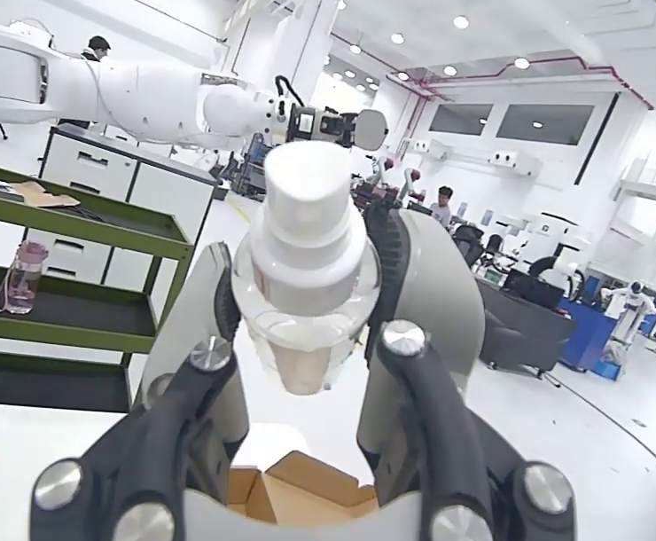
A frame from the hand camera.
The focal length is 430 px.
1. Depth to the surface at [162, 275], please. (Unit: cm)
162.9 cm
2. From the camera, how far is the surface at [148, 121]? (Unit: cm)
57.6 cm
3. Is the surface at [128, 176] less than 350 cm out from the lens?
yes
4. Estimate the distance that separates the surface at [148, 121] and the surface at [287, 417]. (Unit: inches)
63.7 in
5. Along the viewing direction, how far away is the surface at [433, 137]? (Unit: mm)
7346 mm
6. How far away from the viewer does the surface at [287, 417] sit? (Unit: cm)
194.2 cm
